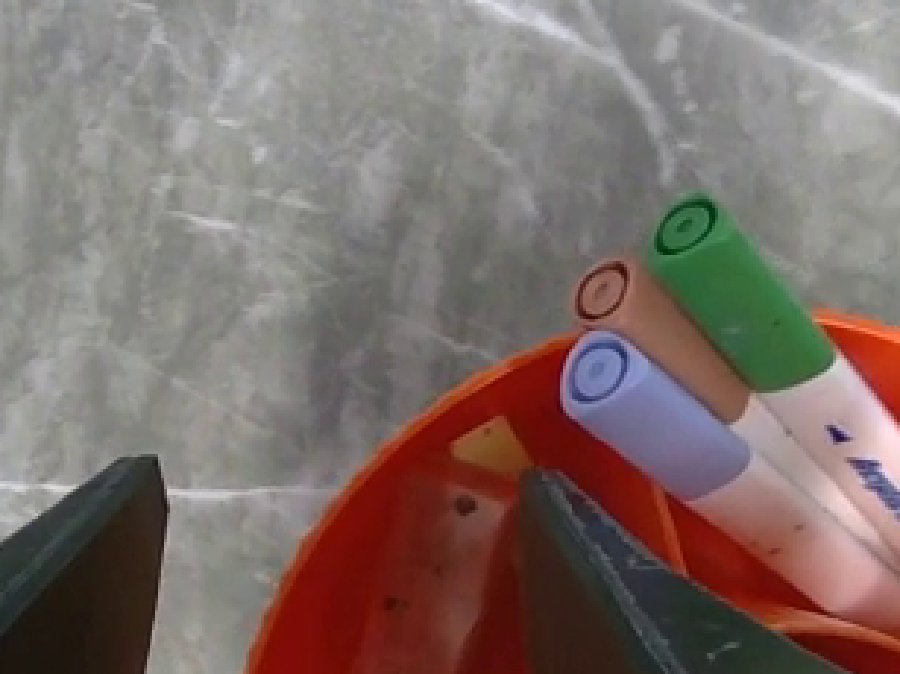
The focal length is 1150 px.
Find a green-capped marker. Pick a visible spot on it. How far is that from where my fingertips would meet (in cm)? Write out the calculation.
Where the fingertips would meet: pixel (340, 492), depth ~ 14.9 cm
Green-capped marker: pixel (705, 262), depth ~ 14.6 cm
Ahead = object depth - fingertip depth = 14.6 - 14.9 = -0.3 cm
Right of the fingertips ~ 4.6 cm
Down from the fingertips ~ -3.0 cm
Total distance = sqrt(ahead**2 + right**2 + down**2) = sqrt((-0.3)**2 + 4.6**2 + (-3.0)**2) = 5.5 cm
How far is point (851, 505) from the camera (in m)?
0.17
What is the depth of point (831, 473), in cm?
17.0
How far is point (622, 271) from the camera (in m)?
0.15
